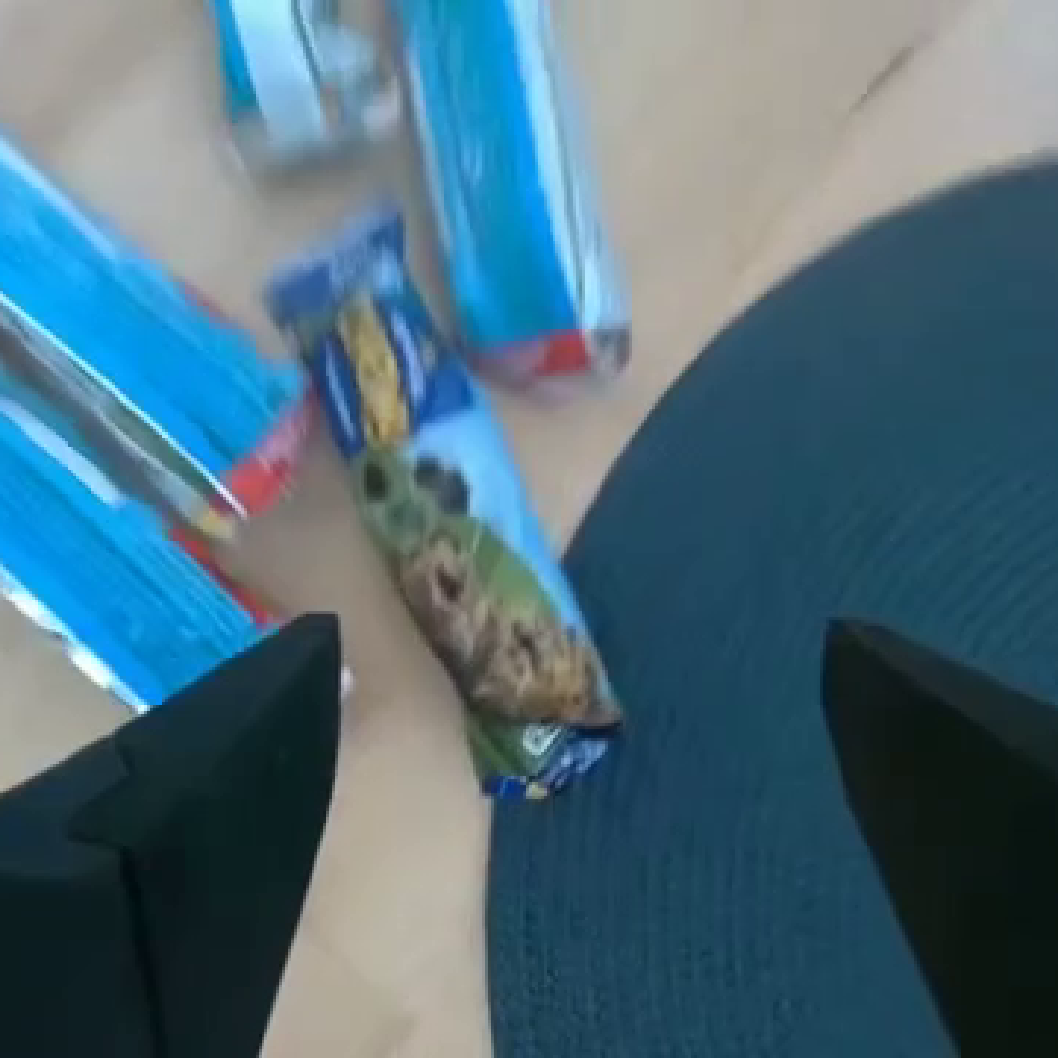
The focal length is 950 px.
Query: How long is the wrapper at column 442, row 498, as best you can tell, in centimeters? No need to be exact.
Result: 13 cm
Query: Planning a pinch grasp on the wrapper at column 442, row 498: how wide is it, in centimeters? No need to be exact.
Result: 3 cm
